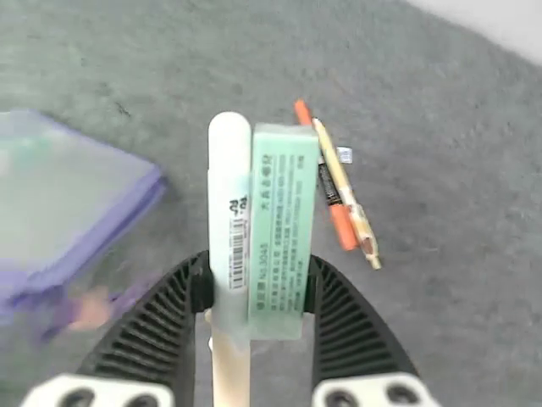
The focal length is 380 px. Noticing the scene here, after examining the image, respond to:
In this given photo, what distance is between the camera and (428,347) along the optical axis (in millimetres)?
334

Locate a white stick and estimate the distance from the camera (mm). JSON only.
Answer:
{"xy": [229, 213], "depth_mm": 113}

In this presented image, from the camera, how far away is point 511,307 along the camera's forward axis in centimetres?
35.3

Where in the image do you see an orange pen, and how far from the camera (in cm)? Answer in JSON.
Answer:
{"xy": [326, 181], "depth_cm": 35.0}

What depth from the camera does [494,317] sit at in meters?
0.35

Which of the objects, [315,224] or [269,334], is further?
[315,224]

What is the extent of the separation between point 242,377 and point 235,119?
9.1 centimetres

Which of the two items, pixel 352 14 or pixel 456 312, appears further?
pixel 352 14

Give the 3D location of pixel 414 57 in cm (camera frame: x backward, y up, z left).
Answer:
(-39.1, 14.9, -13.7)

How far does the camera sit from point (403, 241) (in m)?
0.35

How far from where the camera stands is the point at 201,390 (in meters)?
0.30

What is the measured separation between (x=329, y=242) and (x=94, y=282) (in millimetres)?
197

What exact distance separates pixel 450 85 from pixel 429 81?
0.076 ft

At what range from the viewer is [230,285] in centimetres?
12.1

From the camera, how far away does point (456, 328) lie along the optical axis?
1.118ft

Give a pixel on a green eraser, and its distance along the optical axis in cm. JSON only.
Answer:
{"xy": [279, 230], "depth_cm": 11.2}

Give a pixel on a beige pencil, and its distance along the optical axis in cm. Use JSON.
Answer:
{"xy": [347, 199], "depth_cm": 34.1}

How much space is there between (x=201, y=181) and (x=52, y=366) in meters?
0.18

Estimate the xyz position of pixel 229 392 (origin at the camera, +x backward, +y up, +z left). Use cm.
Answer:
(-13.9, -6.8, 1.8)

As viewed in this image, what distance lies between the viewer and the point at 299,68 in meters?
0.37

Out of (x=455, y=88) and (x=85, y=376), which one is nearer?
(x=85, y=376)
